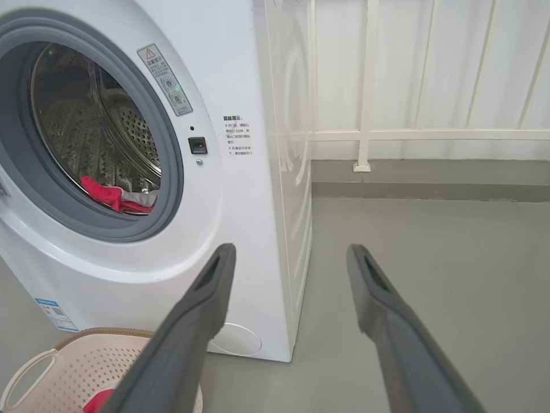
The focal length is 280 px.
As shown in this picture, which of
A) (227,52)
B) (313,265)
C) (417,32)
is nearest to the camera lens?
(227,52)

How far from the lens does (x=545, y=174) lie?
109.4 centimetres

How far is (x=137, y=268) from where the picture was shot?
52.6cm

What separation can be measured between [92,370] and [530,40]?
162.6 centimetres

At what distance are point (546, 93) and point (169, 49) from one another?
1.356m

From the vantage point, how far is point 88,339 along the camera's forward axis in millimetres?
533

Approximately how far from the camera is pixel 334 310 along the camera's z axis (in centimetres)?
69.7

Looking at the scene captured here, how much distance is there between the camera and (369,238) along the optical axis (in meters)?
0.952

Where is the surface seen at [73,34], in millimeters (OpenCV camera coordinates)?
(-240, -205, 346)

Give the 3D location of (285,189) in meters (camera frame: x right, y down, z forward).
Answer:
(0.015, -0.025, 0.437)

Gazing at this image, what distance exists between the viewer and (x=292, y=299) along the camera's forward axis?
1.757 ft

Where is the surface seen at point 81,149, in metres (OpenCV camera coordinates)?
(-0.446, -0.130, 0.660)

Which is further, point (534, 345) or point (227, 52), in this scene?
point (534, 345)

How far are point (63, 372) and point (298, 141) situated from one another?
631 millimetres

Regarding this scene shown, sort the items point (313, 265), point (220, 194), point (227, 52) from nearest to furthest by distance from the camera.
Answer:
point (227, 52), point (220, 194), point (313, 265)

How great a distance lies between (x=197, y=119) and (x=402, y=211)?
3.106 feet

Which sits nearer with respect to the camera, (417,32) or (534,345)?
(534,345)

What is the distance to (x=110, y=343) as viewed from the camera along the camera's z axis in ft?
1.778

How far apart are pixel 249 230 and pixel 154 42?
0.253m

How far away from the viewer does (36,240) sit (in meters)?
0.536

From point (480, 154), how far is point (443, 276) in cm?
81.7

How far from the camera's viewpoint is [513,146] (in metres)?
1.232
